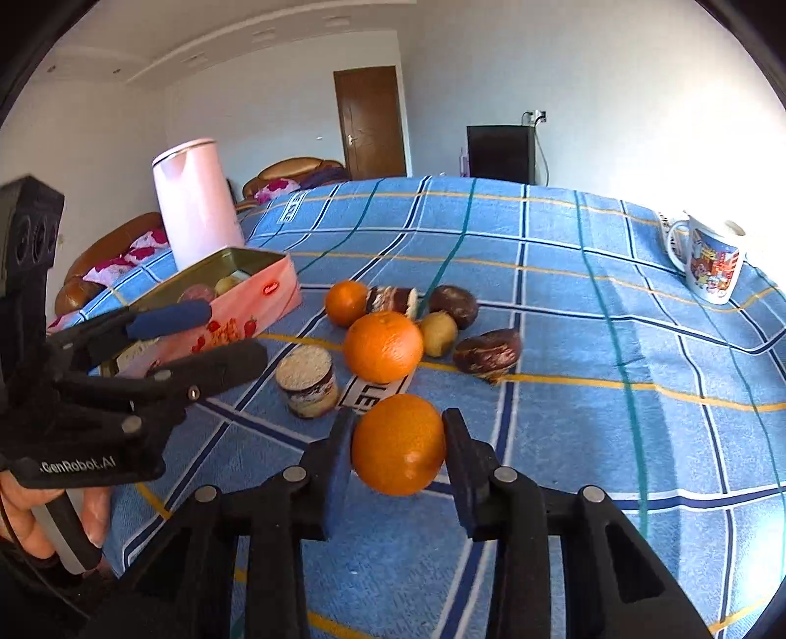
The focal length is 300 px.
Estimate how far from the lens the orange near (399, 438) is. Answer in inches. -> 3.8 inches
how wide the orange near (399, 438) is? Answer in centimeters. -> 3.3 centimeters
